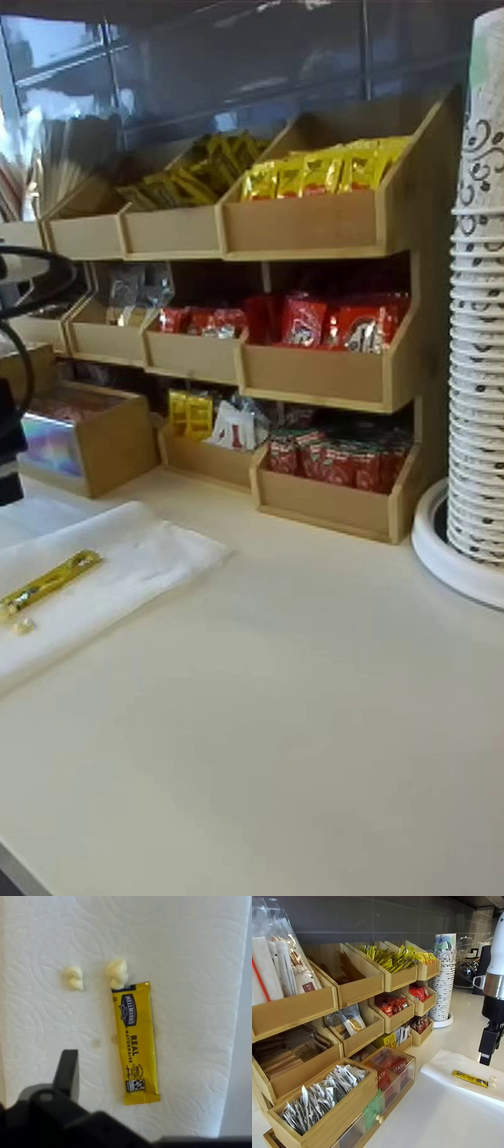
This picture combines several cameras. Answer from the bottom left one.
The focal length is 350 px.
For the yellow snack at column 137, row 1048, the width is 1.1in.
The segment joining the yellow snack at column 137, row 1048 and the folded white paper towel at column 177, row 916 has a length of 4.0in.
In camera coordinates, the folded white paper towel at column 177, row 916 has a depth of 9.2in.
